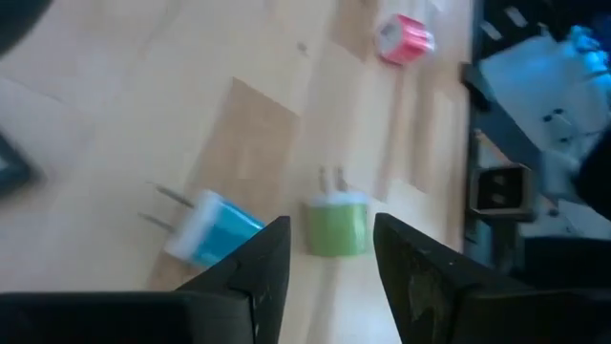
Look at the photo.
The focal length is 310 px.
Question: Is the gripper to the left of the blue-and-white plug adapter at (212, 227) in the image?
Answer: nope

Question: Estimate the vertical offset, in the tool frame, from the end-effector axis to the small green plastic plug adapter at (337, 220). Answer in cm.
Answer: down by 2.2 cm

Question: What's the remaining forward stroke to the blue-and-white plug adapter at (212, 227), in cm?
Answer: 1.1 cm

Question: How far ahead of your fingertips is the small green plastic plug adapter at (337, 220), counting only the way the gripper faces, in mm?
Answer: 47 mm

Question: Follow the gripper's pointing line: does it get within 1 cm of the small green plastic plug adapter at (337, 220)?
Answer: nope

